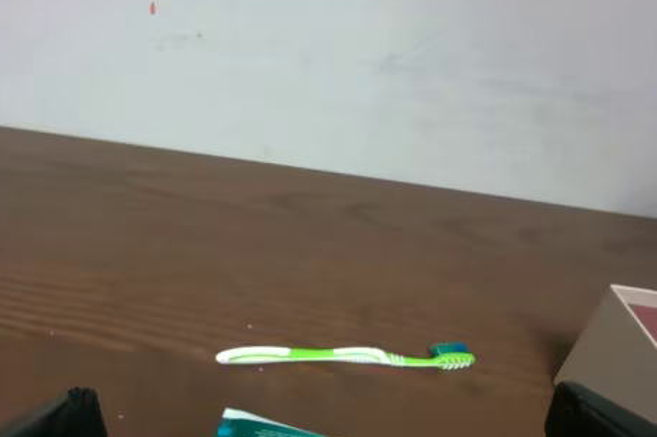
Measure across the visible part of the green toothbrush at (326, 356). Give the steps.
Real size: about 18.8 cm
Opposite edges: (217, 356), (472, 356)
Size in the image = 472 - 217 = 255 px
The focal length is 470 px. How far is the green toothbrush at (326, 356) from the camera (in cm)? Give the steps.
Distance = focal length * real size / size in the image = 470 * 18.8 / 255 = 34.7 cm
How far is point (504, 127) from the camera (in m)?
0.573
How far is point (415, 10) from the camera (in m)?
0.507
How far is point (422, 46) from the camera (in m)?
0.526
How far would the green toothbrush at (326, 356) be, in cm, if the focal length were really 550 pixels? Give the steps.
Distance = focal length * real size / size in the image = 550 * 18.8 / 255 = 40.5 cm
